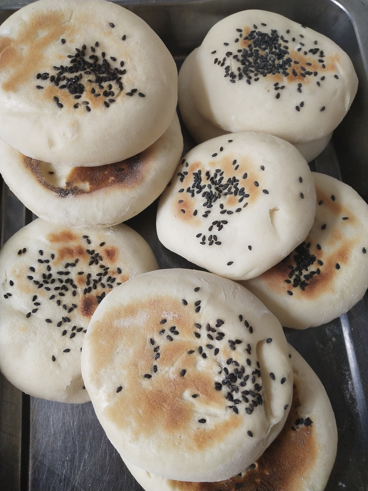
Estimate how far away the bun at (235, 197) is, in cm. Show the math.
Opposite edges: (158, 206), (316, 206)
Real size ≈ 8.9 cm
Size in pixels = 316 - 158 = 158 px
Focal length ≈ 420 px
Depth = focal length * real size / size in pixels = 420 * 8.9 / 158 = 23.7 cm
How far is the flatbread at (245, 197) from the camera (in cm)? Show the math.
Opposite edges: (157, 206), (315, 205)
Real size ≈ 8.9 cm
Size in pixels = sqrt((315 - 157)^2 + (206 - 205)^2) = 158 px
Depth = focal length * real size / size in pixels = 420 * 8.9 / 158 = 23.7 cm
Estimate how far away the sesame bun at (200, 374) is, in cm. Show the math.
Opposite edges: (186, 269), (186, 481)
Real size ≈ 10.1 cm
Size in pixels = 481 - 269 = 212 px
Depth = focal length * real size / size in pixels = 420 * 10.1 / 212 = 20.0 cm
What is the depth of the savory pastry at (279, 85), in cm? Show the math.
Opposite edges: (179, 85), (357, 85)
Real size ≈ 10.9 cm
Size in pixels = 357 - 179 = 178 px
Depth = focal length * real size / size in pixels = 420 * 10.9 / 178 = 25.7 cm
